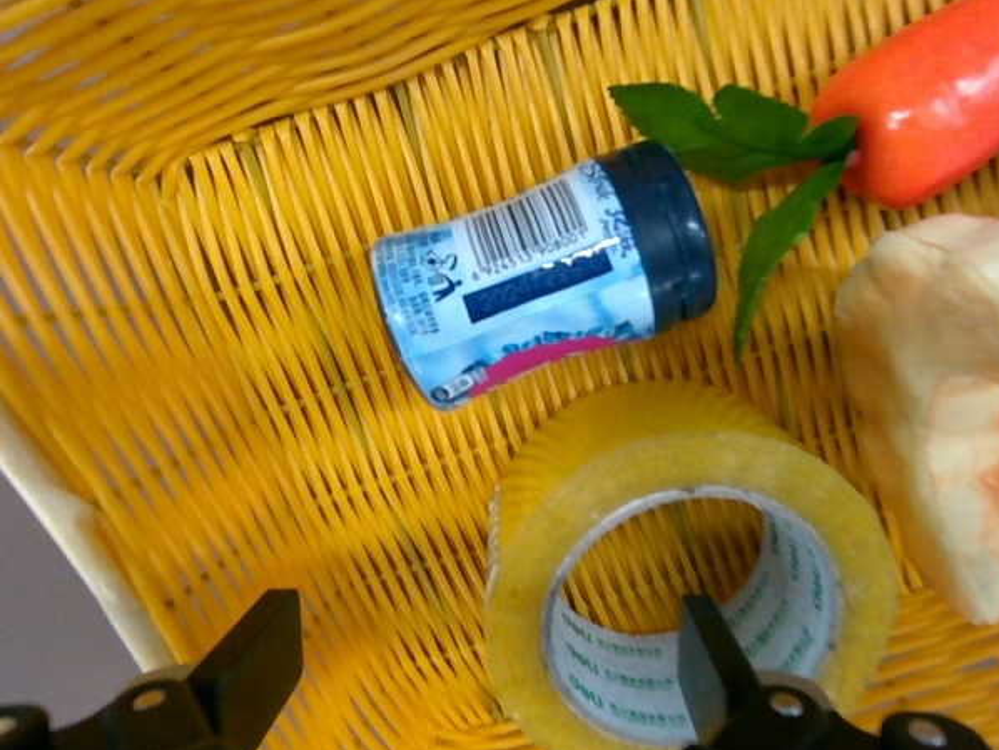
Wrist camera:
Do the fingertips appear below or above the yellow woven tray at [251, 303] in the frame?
Below.
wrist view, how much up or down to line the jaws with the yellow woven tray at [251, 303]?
7.7 cm up.
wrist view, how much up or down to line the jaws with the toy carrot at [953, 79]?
13.0 cm up.
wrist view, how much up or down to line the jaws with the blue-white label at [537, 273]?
8.4 cm up.
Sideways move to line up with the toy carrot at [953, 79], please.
10.9 cm to the right.
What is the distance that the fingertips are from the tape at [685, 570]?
About 8.5 cm.
